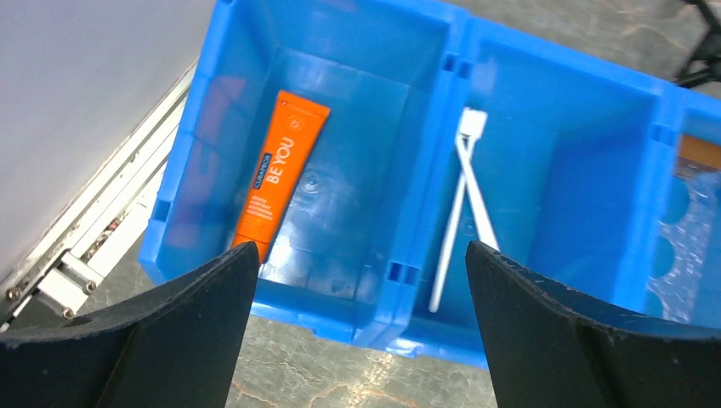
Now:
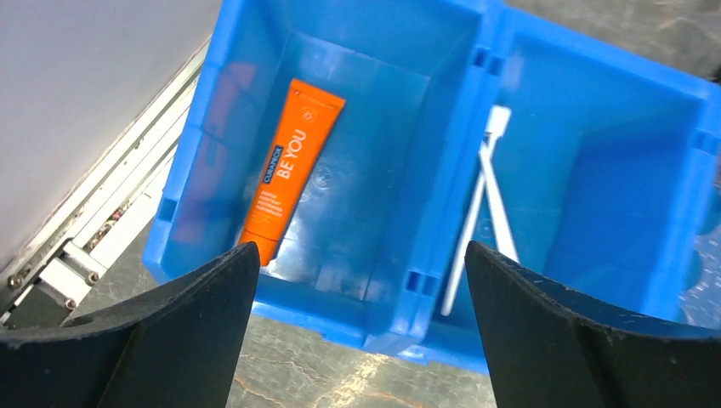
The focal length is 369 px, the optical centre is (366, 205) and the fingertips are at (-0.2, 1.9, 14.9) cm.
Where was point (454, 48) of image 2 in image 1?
[428, 56]
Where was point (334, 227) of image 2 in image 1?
[323, 229]
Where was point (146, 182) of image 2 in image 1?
[141, 193]
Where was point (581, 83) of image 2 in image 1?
[548, 85]
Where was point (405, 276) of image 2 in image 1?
[388, 267]
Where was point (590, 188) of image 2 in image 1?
[565, 184]
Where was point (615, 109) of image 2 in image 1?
[582, 108]
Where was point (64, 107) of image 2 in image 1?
[63, 123]
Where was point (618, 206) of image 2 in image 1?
[590, 199]
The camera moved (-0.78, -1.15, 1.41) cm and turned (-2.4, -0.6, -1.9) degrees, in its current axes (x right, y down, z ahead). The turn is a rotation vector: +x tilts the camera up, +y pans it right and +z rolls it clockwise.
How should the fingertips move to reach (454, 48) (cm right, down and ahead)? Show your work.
Same point in image 1: (428, 56)
Lens distortion: small
Corrected for the turn = (428, 56) rotated by (2.4, 0.6, 1.9) degrees = (438, 40)
Parallax in x = 438 - 454 = -16 px
Pixels from centre = 438 - 366 = 72 px
Depth = (focal length * move right - pixels from centre * move ahead) / parallax = (369 * (-0.78) - 72 * 1.41) / (-16) = (-287.82 - 101.52) / (-16) = -389.34 / (-16) = 24.3 cm
Right of the camera = (x - centre x) * depth / focal length = (454 - 366) * 24.3 / 369 = 5.8 cm
Down from the camera = (y - centre y) * depth / focal length = (48 - 205) * 24.3 / 369 = -10.3 cm
Offset = (right, down, depth) - fingertips = (5.8, -10.3, 24.3) - (-0.2, 1.9, 14.9) = (6.0, -12.2, 9.4) cm
If I closed now, would that point be between the fingertips? no
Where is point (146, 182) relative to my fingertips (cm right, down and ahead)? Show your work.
Same point in image 1: (141, 193)
Lens distortion: small
Corrected for the turn = (141, 193) rotated by (2.4, 0.6, 1.9) degrees = (146, 170)
Parallax in y = 170 - 182 = -12 px
Pixels from centre = 170 - 205 = -35 px
Depth = (focal length * move down - pixels from centre * move ahead) / parallax = (369 * (-1.15) - (-35) * 1.41) / (-12) = (-424.35 - (-49.35)) / (-12) = -375 / (-12) = 31.2 cm
Right of the camera ≈ -18.8 cm
Down from the camera ≈ -2.0 cm
Offset = (right, down, depth) - fingertips = (-18.8, -2.0, 31.2) - (-0.2, 1.9, 14.9) = (-18.6, -3.9, 16.3) cm
If I closed now, would that point be between the fingertips? no
